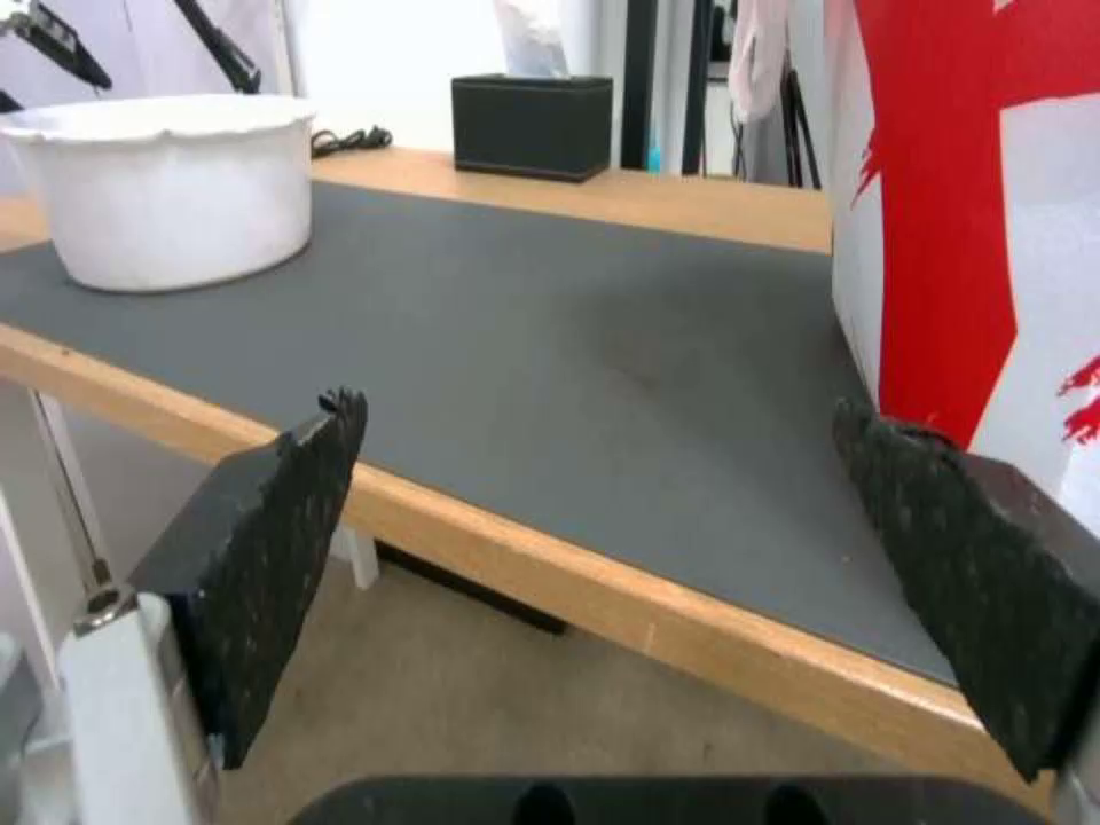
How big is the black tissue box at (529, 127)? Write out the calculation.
Actual span ≈ 22.3 cm
Opposite edges: (454, 126), (610, 130)
Span in pixels = sqrt((610 - 454)^2 + (130 - 126)^2) = 156 px
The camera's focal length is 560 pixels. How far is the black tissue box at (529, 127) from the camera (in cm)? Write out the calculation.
Distance from the camera = focal length * actual span / span in pixels = 560 * 22.3 / 156 = 80.1 cm
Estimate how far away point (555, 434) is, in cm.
30.3
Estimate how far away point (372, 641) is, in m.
1.20
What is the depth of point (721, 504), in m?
0.26
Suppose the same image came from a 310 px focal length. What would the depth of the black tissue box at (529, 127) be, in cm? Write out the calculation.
Distance from the camera = focal length * actual span / span in pixels = 310 * 22.3 / 156 = 44.3 cm
